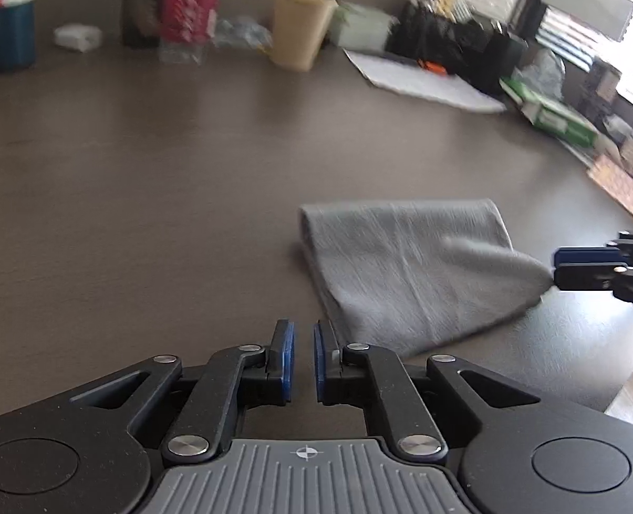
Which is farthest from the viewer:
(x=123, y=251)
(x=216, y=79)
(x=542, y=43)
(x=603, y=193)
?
(x=542, y=43)

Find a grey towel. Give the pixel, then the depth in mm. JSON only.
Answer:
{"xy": [413, 271], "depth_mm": 226}

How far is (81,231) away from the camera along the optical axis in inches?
7.72

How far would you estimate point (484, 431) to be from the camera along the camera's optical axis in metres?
0.063

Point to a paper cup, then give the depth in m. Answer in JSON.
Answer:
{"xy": [299, 25], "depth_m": 0.404}

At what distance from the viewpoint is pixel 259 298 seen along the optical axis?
7.84 inches

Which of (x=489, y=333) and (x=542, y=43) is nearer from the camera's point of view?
(x=489, y=333)

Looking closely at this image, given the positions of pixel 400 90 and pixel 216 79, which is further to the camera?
pixel 400 90

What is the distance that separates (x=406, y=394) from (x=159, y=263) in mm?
158

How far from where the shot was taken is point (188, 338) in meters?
0.172

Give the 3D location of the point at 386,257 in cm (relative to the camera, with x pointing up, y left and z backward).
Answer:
(0.0, -4.1, -22.8)

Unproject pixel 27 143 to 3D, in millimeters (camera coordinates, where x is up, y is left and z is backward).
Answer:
(86, 225, -236)

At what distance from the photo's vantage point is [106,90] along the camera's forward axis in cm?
31.5

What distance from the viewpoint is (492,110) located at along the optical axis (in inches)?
21.65

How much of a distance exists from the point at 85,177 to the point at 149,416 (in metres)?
0.216

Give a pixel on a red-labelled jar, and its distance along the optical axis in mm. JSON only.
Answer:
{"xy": [188, 13], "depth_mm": 340}

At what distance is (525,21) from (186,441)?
3.540ft

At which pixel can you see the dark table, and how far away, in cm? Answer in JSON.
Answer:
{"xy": [123, 202], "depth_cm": 22.1}

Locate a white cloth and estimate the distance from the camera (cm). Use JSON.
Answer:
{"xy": [422, 83], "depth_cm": 54.0}

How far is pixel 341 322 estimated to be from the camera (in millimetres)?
196

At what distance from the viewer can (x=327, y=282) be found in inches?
8.25

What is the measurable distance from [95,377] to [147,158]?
16.8 centimetres
